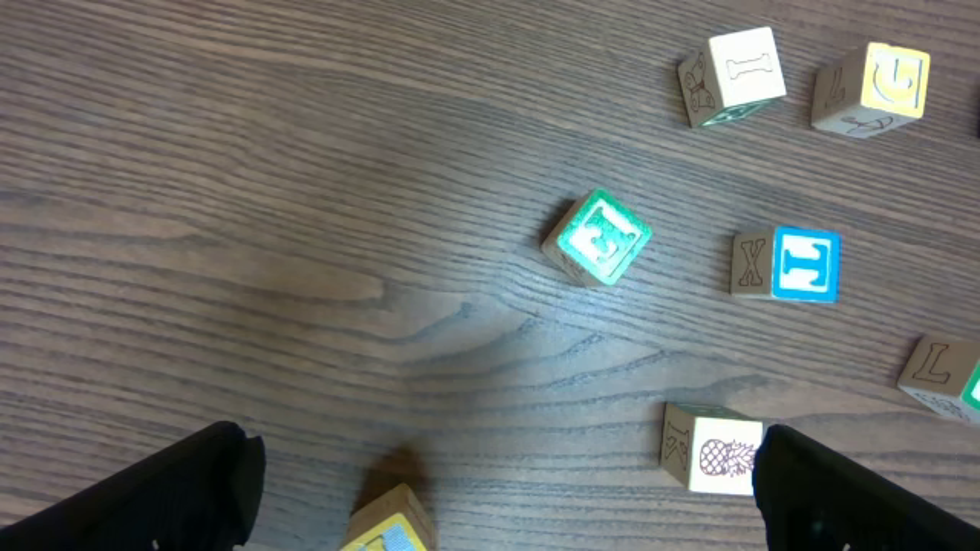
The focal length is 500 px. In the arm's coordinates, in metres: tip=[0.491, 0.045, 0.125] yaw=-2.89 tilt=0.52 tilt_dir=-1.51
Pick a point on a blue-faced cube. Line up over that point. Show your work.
Blue-faced cube: pixel (784, 257)
Going straight down, the gripper lands at: (457, 369)
Gap right in the picture: about 0.137 m
Gap up in the picture: about 0.050 m
Picture right, in the arm's axes = (cos(yaw), sin(yaw)) = (cos(-2.89), sin(-2.89)) = (-0.969, -0.249)
Picture up, in the arm's axes = (-sin(yaw), cos(yaw)) = (0.249, -0.969)
Move = gap right * picture right + gap up * picture up = 0.137 * (-0.969, -0.249) + 0.050 * (0.249, -0.969) = (-0.120, -0.083) m
Target = tip + move = (0.491, 0.045) + (-0.120, -0.083) = (0.371, -0.038) m
Distance to move = sqrt((-0.120)^2 + (-0.083)^2) = 0.146 m
Already lined up (within 0.02 m)? 0.146 >= 0.02, so no
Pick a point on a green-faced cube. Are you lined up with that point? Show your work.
Green-faced cube: pixel (597, 239)
Going straight down, the gripper lands at: (457, 369)
Gap right in the picture: about 0.054 m
Gap up in the picture: about 0.055 m
Picture right, in the arm's axes = (cos(yaw), sin(yaw)) = (cos(-2.89), sin(-2.89)) = (-0.969, -0.249)
Picture up, in the arm's axes = (-sin(yaw), cos(yaw)) = (0.249, -0.969)
Move = gap right * picture right + gap up * picture up = 0.054 * (-0.969, -0.249) + 0.055 * (0.249, -0.969) = (-0.039, -0.067) m
Target = tip + move = (0.491, 0.045) + (-0.039, -0.067) = (0.452, -0.022) m
Distance to move = sqrt((-0.039)^2 + (-0.067)^2) = 0.078 m
Lined up (within 0.02 m)? 0.078 >= 0.02, so no
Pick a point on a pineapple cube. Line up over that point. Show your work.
Pineapple cube: pixel (712, 436)
Going straight down, the gripper lands at: (457, 369)
Gap right in the picture: about 0.104 m
Gap up in the picture: about -0.025 m
Picture right, in the arm's axes = (cos(yaw), sin(yaw)) = (cos(-2.89), sin(-2.89)) = (-0.969, -0.249)
Picture up, in the arm's axes = (-sin(yaw), cos(yaw)) = (0.249, -0.969)
Move = gap right * picture right + gap up * picture up = 0.104 * (-0.969, -0.249) + (-0.025) * (0.249, -0.969) = (-0.107, -0.002) m
Target = tip + move = (0.491, 0.045) + (-0.107, -0.002) = (0.384, 0.043) m
Distance to move = sqrt((-0.107)^2 + (-0.002)^2) = 0.107 m
Already lined up (within 0.02 m)? 0.107 >= 0.02, so no
